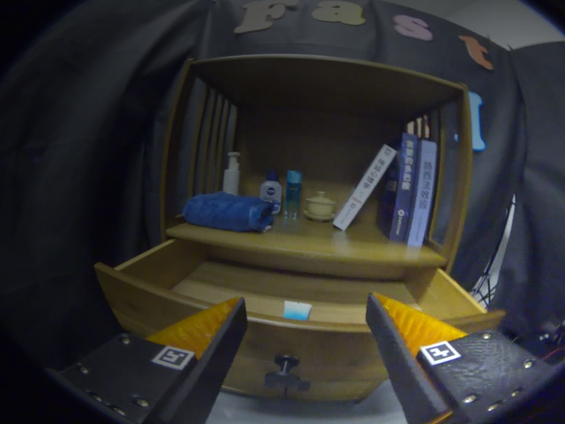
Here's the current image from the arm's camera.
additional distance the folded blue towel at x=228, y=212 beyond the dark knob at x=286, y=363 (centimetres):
23.3
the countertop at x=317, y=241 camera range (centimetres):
42.9
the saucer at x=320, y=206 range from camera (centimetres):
58.5
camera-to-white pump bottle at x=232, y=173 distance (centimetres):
60.7
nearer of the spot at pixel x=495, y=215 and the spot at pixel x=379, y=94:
spot at pixel x=379, y=94
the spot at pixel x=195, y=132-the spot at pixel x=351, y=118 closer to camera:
spot at pixel x=195, y=132
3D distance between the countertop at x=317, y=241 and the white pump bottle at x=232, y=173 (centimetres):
32.5
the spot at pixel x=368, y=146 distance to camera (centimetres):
64.1
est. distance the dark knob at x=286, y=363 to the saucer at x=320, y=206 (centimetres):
45.0
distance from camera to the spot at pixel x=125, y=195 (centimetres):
67.3
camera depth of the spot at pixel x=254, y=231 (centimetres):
45.1
